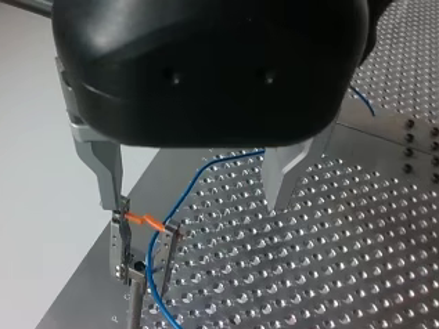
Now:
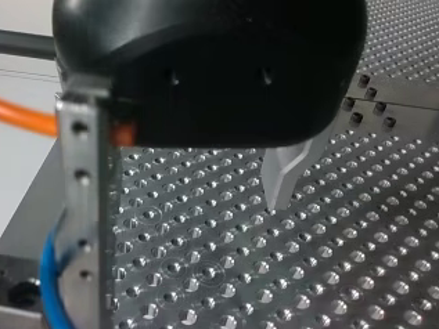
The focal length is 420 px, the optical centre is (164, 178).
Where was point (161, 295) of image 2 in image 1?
[205, 270]
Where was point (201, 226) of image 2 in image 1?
[245, 231]
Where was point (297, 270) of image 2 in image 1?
[301, 278]
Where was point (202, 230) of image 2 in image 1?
[245, 234]
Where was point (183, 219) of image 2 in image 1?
[234, 223]
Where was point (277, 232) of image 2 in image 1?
[298, 249]
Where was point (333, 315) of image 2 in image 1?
[313, 313]
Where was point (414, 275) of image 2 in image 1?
[387, 304]
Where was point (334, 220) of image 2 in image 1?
[345, 250]
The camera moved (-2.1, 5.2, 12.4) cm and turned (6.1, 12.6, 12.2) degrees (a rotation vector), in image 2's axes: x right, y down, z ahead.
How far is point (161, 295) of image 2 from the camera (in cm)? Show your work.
Match in image 1: (205, 270)
Lens distortion: small
Without the rotation = (205, 270) rotated by (-6.1, -12.6, -12.2) degrees = (137, 316)
Disparity in x = 137 - 161 = -24 px
Pixels from centre = 137 - 164 = -27 px
Depth = (focal length * move right - pixels from centre * move ahead) / disparity = (420 * (-2.1) - (-27) * 12.4) / (-24) = (-882 - (-334.8)) / (-24) = -547.2 / (-24) = 22.8 cm
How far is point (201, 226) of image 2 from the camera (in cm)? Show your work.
Match in image 1: (245, 231)
Lens distortion: small
Without the rotation = (245, 231) rotated by (-6.1, -12.6, -12.2) degrees = (167, 267)
Disparity in y = 267 - 226 = 41 px
Pixels from centre = 267 - 178 = 89 px
Depth = (focal length * move down - pixels from centre * move ahead) / disparity = (420 * 5.2 - 89 * 12.4) / 41 = (2184 - 1103.6) / 41 = 1080.4 / 41 = 26.4 cm
